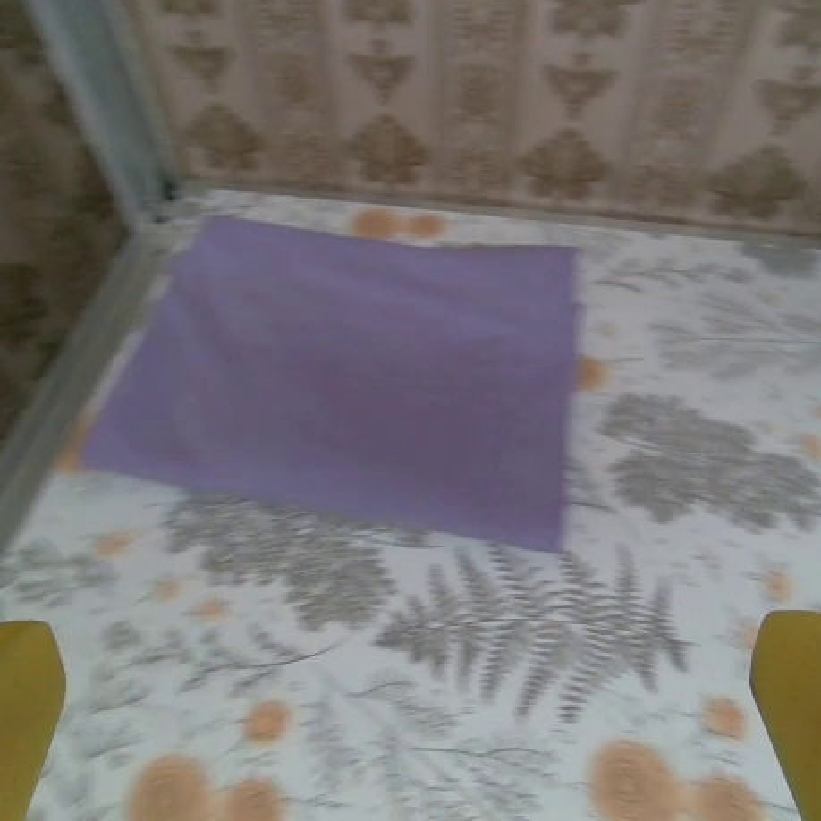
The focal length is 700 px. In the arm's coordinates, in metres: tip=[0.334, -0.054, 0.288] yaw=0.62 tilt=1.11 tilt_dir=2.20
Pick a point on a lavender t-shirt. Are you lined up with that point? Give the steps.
Lavender t-shirt: at (353, 365)
Where the gripper would land if it went straight down: below the picture
Gap right in the picture: about -0.036 m
Gap up in the picture: about 0.254 m
Picture right, in the arm's axes = (cos(yaw), sin(yaw)) = (cos(0.62), sin(0.62)) = (0.814, 0.581)
Picture up, in the arm's axes = (-sin(yaw), cos(yaw)) = (-0.581, 0.814)
Move = gap right * picture right + gap up * picture up = -0.036 * (0.814, 0.581) + 0.254 * (-0.581, 0.814) = (-0.177, 0.186) m
Target = tip + move = (0.334, -0.054) + (-0.177, 0.186) = (0.157, 0.132) m
Distance to move = sqrt((-0.177)^2 + 0.186^2) = 0.257 m
Lined up (within 0.02 m)? 0.257 >= 0.02, so no
